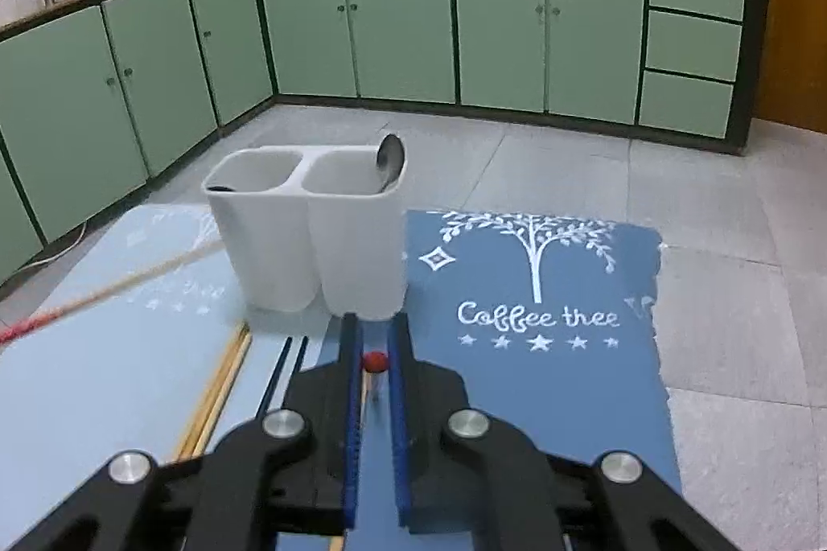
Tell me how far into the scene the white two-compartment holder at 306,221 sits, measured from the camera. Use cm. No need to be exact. Approximately 35 cm
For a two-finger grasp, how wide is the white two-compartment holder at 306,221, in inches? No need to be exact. Approximately 6 in
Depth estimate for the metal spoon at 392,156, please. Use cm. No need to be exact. Approximately 37 cm
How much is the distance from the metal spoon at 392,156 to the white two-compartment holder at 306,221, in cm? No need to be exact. Approximately 8 cm
